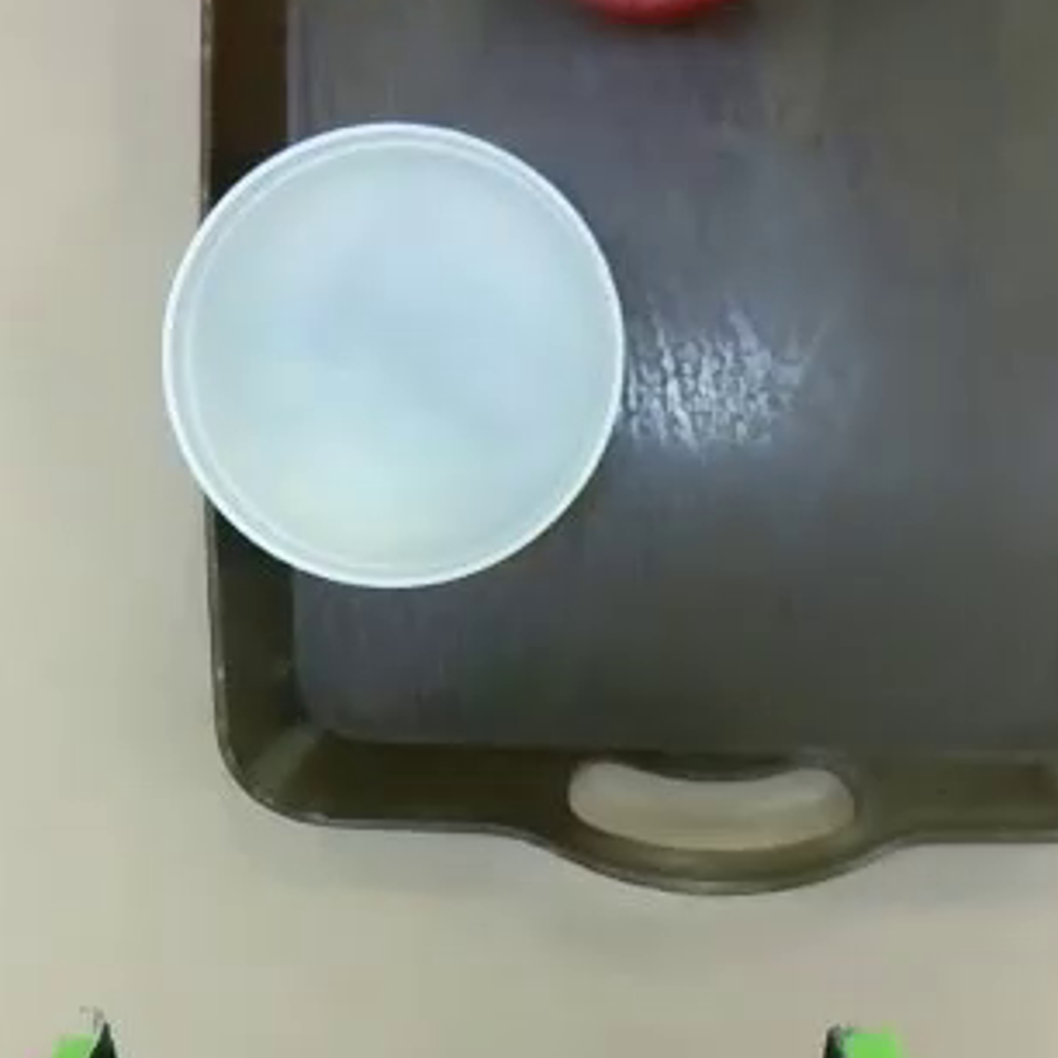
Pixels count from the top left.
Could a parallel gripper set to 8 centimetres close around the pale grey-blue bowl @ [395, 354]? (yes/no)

No

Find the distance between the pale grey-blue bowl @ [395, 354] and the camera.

That's 33.9 centimetres.

